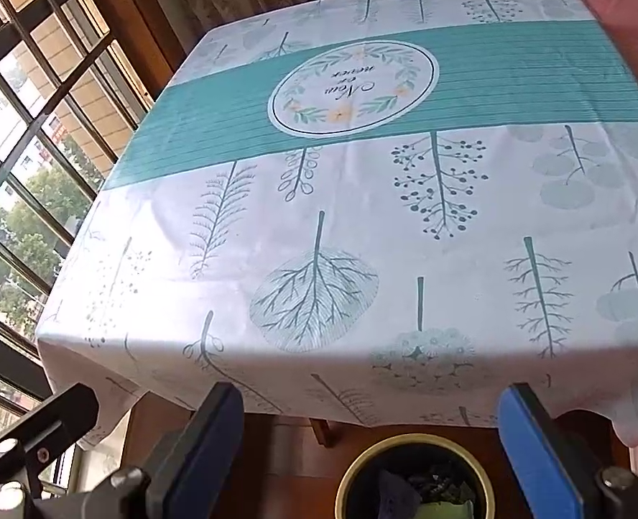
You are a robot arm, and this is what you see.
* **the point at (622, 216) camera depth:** 0.279 m
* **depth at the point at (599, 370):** 0.249 m
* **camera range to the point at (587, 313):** 0.251 m
